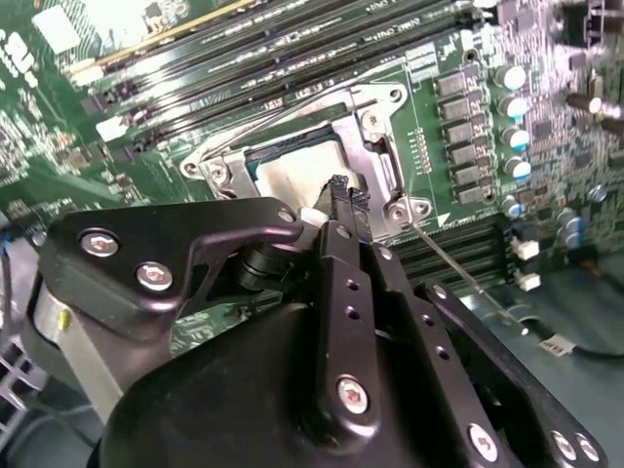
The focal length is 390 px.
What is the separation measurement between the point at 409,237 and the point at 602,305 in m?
0.096

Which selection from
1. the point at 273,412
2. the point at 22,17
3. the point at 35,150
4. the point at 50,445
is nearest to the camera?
the point at 273,412

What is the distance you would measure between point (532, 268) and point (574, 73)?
87 mm

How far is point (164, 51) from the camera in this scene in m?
0.146

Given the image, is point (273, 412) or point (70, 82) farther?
point (70, 82)

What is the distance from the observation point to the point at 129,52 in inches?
5.78

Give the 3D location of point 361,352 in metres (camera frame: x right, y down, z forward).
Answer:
(0.009, 0.022, 0.072)

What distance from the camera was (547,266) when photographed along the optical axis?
0.677 feet

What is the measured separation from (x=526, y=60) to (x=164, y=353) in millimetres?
167

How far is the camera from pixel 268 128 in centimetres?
16.3

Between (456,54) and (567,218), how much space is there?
9.8 centimetres

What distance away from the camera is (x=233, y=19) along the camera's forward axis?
14.2 centimetres

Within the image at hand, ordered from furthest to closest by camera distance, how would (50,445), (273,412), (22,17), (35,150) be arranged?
1. (50,445)
2. (35,150)
3. (22,17)
4. (273,412)

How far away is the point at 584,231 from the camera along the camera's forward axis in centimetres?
19.6

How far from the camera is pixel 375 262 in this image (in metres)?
0.115

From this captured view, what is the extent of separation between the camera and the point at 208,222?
0.093 m

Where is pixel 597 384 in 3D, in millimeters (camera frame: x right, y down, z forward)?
(118, 63, 158)

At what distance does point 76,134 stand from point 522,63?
0.188 m

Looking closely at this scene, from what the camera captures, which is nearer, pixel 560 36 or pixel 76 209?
pixel 560 36

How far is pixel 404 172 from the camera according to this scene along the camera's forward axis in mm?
177

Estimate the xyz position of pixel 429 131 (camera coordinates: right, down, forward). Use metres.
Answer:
(0.052, -0.044, 0.167)

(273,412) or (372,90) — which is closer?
(273,412)

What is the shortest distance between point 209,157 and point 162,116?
0.025m
